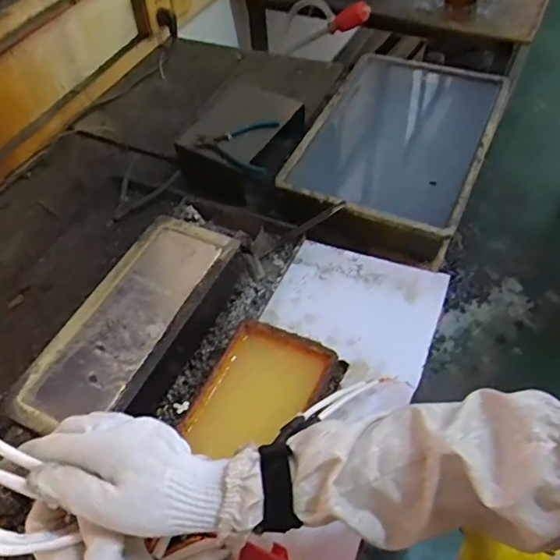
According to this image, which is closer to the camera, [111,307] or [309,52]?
[111,307]

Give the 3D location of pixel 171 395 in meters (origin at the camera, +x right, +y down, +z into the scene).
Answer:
(-0.144, 0.152, 0.694)

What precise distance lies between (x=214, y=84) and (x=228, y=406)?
0.803 meters

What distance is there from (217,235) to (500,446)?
0.503 metres

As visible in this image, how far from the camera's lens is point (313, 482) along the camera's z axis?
1.210 ft

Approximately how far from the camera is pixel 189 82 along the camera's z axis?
1.231 m

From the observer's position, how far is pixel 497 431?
35.6cm

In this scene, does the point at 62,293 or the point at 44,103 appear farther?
the point at 44,103

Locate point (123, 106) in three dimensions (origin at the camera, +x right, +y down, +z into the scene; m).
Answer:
(-0.362, -0.402, 1.217)

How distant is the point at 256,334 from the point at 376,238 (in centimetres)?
28.2

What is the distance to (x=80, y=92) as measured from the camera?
1.150m

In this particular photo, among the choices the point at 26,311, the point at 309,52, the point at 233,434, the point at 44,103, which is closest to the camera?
the point at 233,434

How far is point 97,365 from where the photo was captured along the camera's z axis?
0.637 m

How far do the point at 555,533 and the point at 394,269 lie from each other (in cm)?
51.4

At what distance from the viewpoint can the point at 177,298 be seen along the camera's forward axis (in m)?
0.695

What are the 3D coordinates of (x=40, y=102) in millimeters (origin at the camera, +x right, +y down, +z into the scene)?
(-489, -362, 1071)

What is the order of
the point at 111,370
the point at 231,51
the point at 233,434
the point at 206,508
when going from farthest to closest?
the point at 231,51 → the point at 233,434 → the point at 111,370 → the point at 206,508

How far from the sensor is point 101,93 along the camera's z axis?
3.955ft

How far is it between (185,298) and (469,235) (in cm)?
178.0

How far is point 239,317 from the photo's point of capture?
776mm

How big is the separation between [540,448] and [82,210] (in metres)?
0.841

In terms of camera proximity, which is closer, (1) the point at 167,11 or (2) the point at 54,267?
(2) the point at 54,267

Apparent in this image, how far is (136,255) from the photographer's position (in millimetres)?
743
